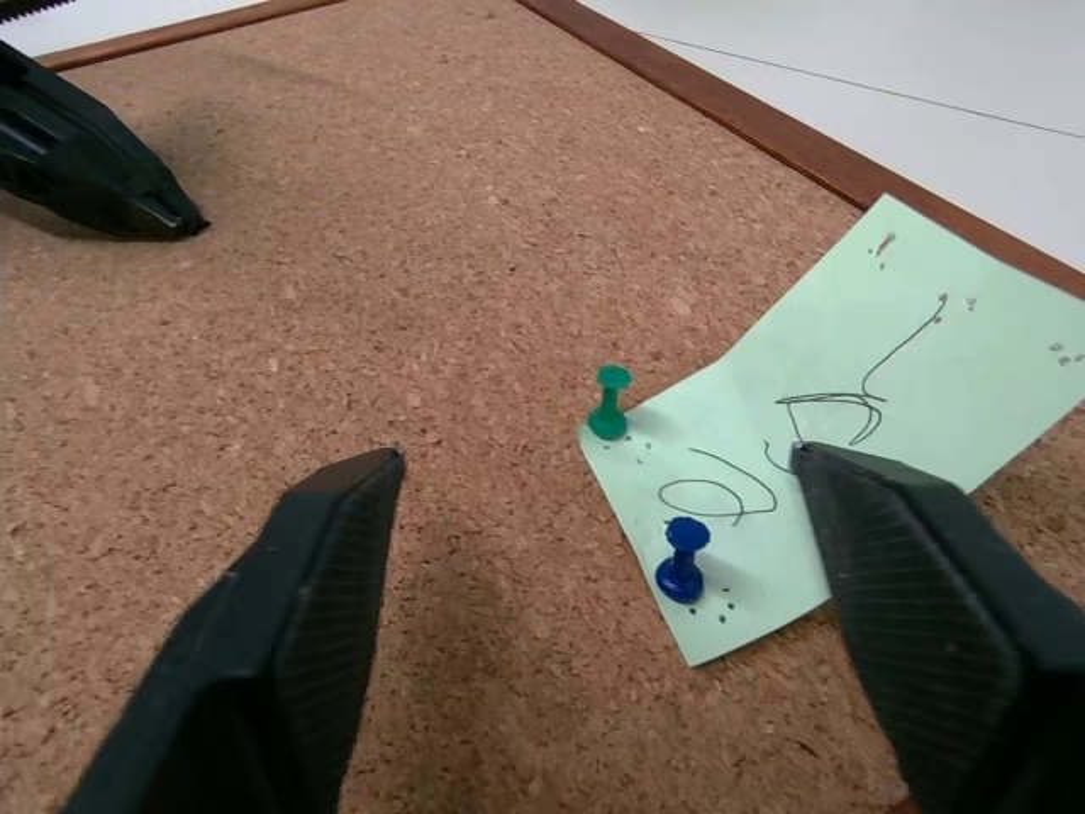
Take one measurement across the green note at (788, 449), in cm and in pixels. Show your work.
True span ≈ 7.7 cm
Opposite edges: (640, 562), (1022, 273)
Span in the image = √((1022 − 640)² + (562 − 273)²) = 479 px
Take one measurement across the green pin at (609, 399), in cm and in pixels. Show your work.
True span ≈ 1.5 cm
Opposite edges: (605, 440), (613, 365)
Span in the image = √((613 − 605)² + (440 − 365)²) = 75 px
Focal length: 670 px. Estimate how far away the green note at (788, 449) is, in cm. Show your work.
Distance from the camera = focal length × true span ÷ span in the image = 670 × 7.7 ÷ 479 = 10.8 cm
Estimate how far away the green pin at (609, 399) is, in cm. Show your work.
Distance from the camera = focal length × true span ÷ span in the image = 670 × 1.5 ÷ 75 = 13.4 cm
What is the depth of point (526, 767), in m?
0.093
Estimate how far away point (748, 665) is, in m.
0.100
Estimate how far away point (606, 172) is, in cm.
19.4
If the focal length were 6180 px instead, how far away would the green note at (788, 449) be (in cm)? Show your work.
Distance from the camera = focal length × true span ÷ span in the image = 6180 × 7.7 ÷ 479 = 99.3 cm
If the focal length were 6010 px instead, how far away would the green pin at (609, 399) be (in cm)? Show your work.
Distance from the camera = focal length × true span ÷ span in the image = 6010 × 1.5 ÷ 75 = 120.2 cm
